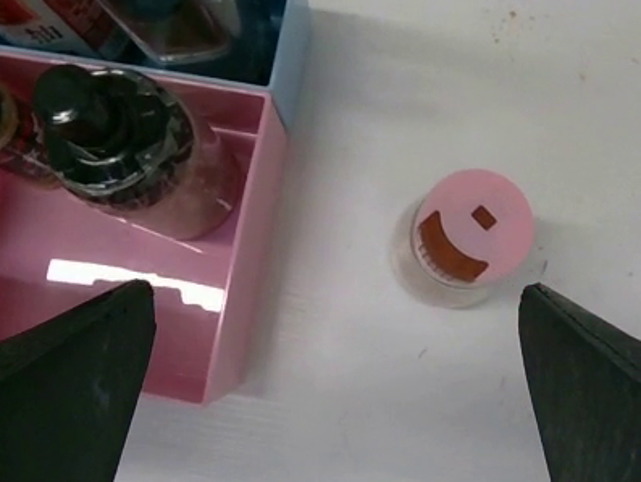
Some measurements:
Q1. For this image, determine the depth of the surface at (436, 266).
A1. 10.0 in from the camera.

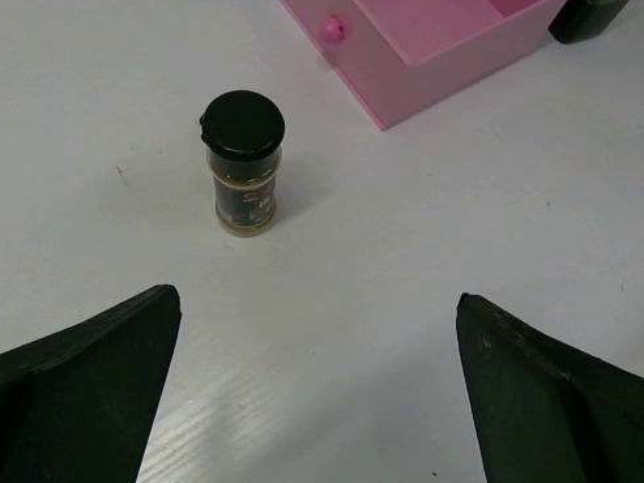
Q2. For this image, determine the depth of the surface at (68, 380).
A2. 3.5 in from the camera.

